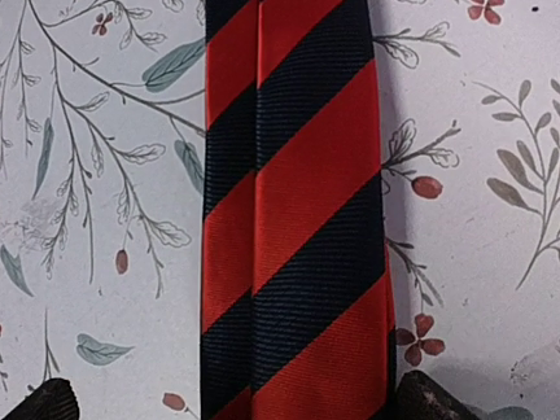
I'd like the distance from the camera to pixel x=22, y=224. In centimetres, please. 16.5 centimetres
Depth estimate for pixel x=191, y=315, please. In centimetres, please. 12.9 centimetres
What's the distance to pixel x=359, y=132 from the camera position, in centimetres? 11.0 centimetres
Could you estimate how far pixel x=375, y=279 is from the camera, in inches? 4.1 inches
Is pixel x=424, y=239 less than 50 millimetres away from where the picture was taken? No
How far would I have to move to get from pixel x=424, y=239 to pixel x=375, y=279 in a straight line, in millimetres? 17 millimetres
